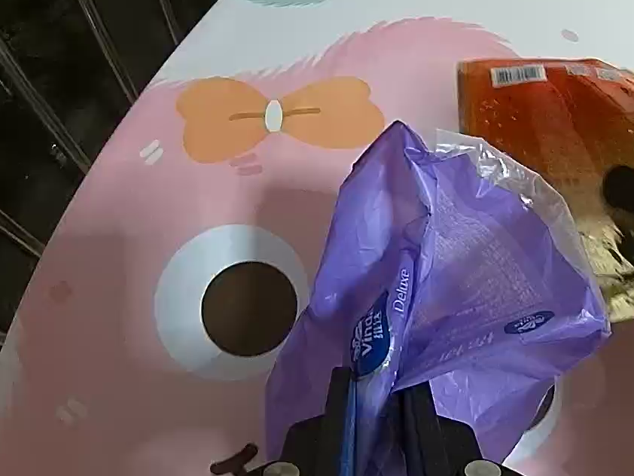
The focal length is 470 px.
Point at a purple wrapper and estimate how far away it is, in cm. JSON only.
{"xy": [446, 276], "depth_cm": 12.0}
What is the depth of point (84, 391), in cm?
17.5
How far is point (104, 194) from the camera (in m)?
0.212
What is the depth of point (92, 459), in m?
0.164
